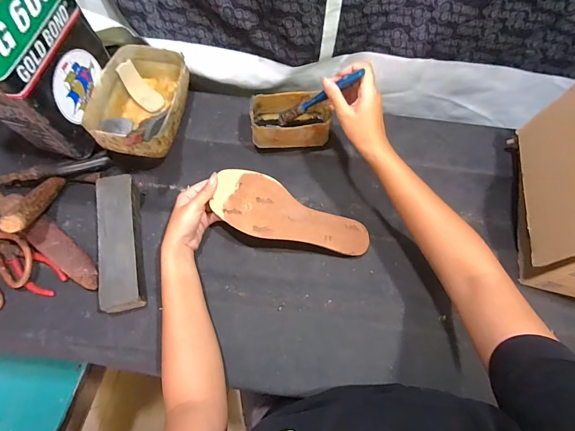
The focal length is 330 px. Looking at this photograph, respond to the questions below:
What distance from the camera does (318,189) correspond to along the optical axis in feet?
1.861

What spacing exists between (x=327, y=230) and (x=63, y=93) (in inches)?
16.33

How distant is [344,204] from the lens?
562 mm

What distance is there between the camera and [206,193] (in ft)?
1.523

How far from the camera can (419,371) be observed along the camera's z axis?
0.430 metres

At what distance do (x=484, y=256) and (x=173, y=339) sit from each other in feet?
1.218

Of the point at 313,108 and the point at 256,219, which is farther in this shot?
the point at 313,108

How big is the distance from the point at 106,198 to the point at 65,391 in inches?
17.01

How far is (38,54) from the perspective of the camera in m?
0.409

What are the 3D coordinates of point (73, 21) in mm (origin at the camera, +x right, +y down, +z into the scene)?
(-287, -260, 446)

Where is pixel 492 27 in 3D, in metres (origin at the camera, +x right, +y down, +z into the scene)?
(0.388, -0.355, 0.628)

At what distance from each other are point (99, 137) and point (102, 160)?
67 millimetres

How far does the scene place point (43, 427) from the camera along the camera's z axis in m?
0.621

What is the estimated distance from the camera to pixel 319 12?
23.54 inches

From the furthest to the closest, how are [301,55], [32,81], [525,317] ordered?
[301,55]
[32,81]
[525,317]

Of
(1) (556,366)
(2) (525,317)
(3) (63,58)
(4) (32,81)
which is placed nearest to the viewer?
(1) (556,366)

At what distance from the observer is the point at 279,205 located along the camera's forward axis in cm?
46.5

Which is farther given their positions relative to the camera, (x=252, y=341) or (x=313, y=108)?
(x=313, y=108)

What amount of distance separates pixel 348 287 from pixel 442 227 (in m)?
0.157

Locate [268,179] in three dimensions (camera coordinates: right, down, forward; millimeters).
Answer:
(-27, -51, 474)

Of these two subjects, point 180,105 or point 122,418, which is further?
point 122,418

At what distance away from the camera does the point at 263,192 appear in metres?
0.466

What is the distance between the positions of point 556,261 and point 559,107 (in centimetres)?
20.9
